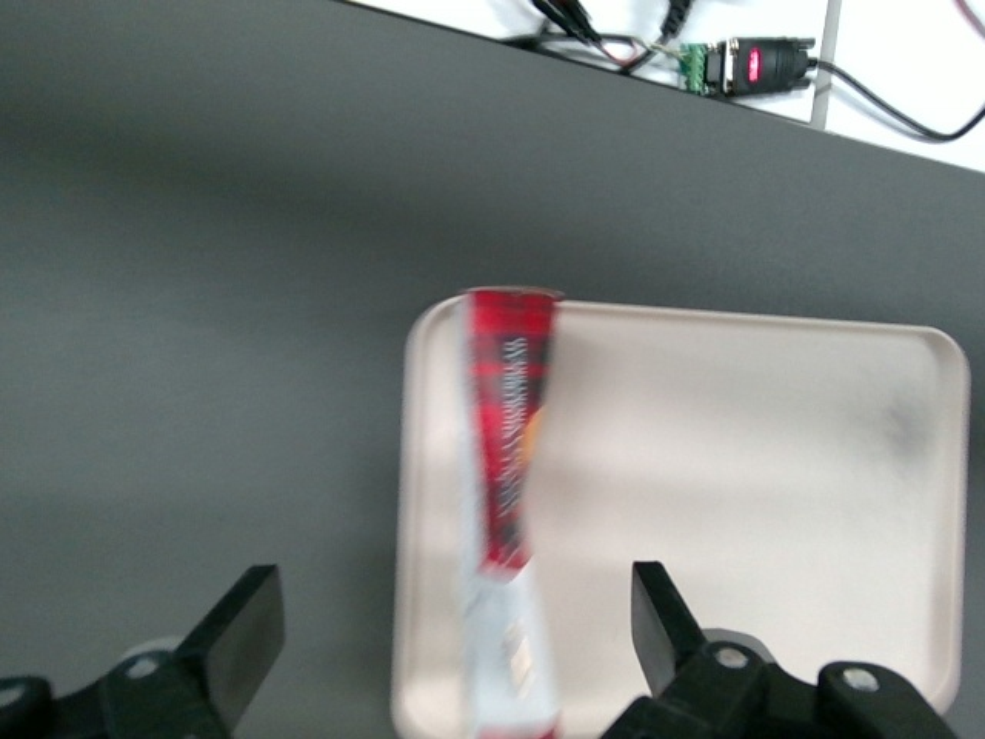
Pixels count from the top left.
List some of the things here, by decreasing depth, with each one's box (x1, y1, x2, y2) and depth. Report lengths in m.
1. black serial connector: [680, 38, 814, 97]; 0.384 m
2. beige rectangular tray: [392, 299, 970, 739]; 0.381 m

